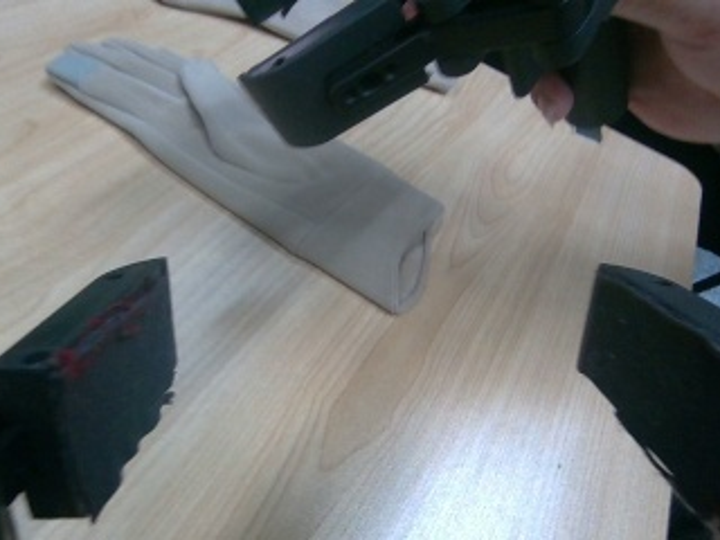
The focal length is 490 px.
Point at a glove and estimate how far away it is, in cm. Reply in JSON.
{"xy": [313, 196], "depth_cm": 25.3}
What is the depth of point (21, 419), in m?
0.062
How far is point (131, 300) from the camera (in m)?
0.078
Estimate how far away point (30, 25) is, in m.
0.313
